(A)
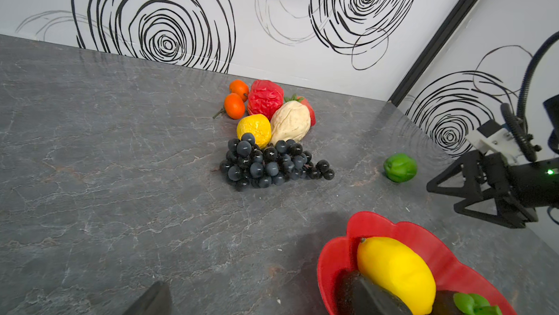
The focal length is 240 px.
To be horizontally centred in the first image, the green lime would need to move left.
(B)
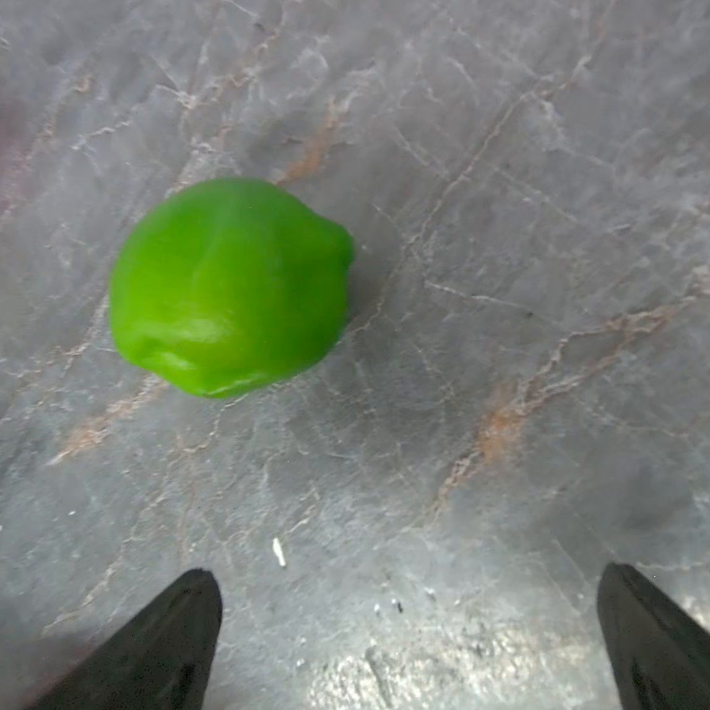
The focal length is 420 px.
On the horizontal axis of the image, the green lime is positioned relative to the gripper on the left.
